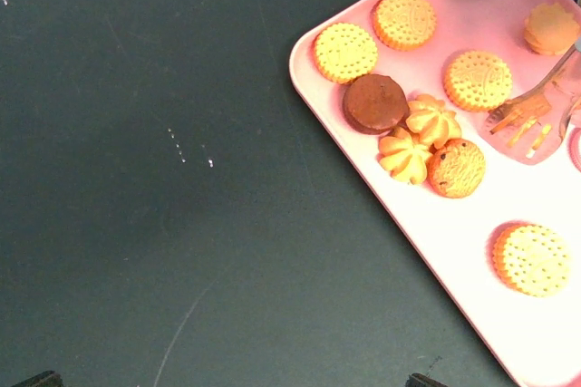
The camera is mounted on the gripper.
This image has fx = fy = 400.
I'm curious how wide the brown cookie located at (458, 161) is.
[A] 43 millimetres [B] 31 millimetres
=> A
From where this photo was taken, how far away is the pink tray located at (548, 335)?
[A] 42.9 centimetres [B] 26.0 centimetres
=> B
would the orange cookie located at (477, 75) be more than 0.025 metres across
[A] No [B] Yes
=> B
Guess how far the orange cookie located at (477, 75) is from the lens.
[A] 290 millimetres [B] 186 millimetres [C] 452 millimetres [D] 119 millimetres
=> A
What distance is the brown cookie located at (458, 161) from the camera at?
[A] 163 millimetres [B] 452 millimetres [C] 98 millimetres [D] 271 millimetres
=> D
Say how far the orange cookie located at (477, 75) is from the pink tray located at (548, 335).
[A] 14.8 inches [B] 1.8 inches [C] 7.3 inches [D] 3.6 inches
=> C
